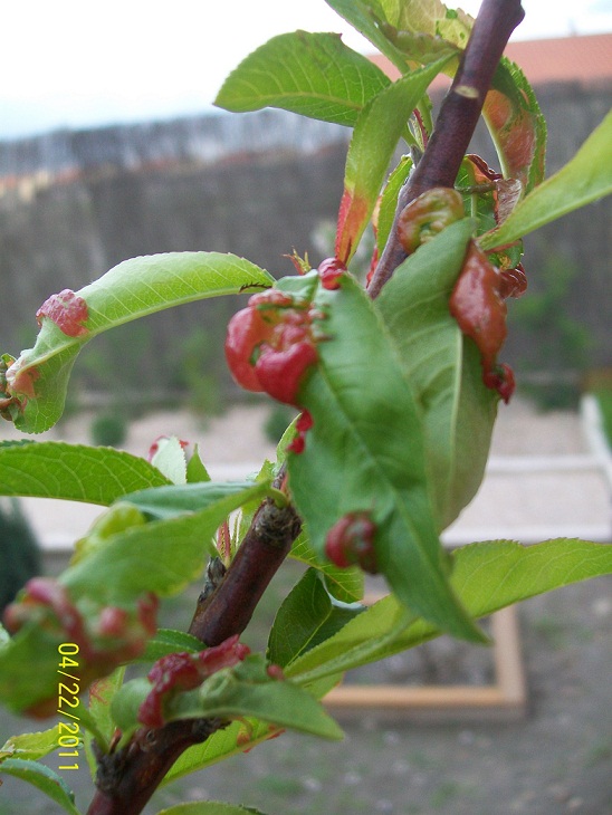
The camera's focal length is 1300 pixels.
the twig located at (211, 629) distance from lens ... 0.324 meters
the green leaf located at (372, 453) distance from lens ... 0.265 meters
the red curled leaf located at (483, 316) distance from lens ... 0.282 meters
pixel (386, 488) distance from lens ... 0.261 meters
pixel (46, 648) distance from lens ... 0.257 meters
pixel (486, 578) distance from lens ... 0.332 meters
